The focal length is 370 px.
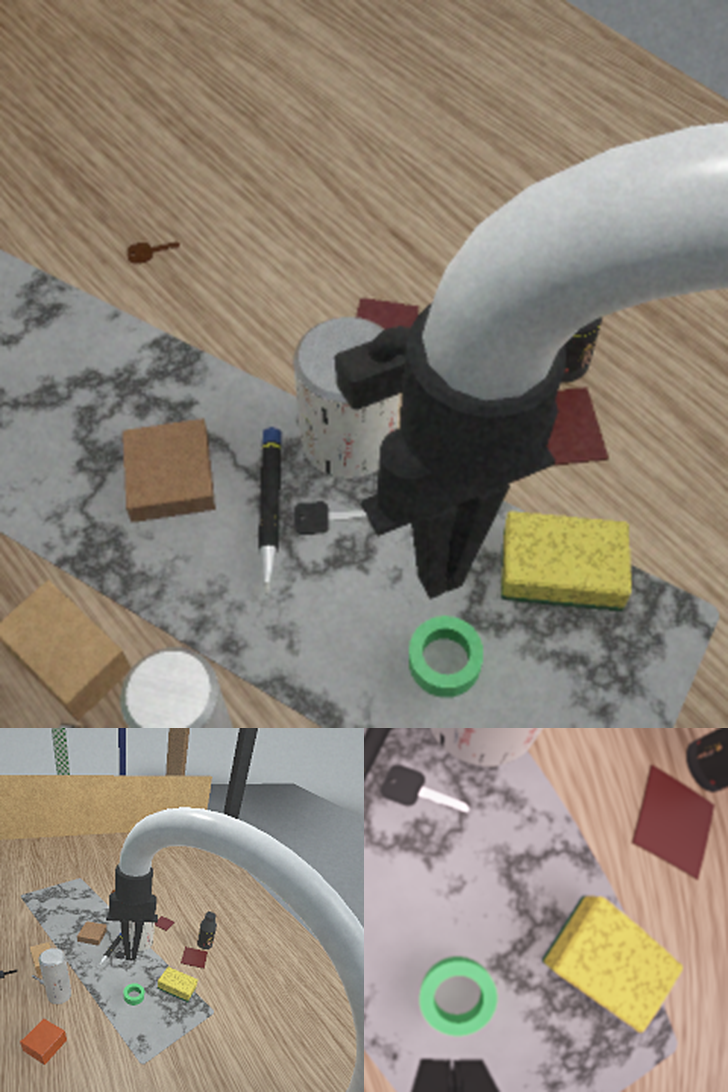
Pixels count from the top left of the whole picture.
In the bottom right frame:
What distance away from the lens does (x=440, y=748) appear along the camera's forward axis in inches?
9.03

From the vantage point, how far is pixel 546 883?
25.4cm

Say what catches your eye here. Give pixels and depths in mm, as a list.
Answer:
- sponge [613, 961]: 238 mm
- marker [366, 753]: 202 mm
- key [411, 788]: 222 mm

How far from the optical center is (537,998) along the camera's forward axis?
0.257 metres

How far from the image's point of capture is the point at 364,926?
220 millimetres

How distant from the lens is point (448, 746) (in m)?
0.216

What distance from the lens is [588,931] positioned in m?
0.231

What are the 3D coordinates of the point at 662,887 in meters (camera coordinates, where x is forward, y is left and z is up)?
(0.284, -0.092, 0.019)

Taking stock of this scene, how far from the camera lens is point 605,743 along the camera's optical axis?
0.872 feet

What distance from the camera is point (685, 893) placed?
291 mm
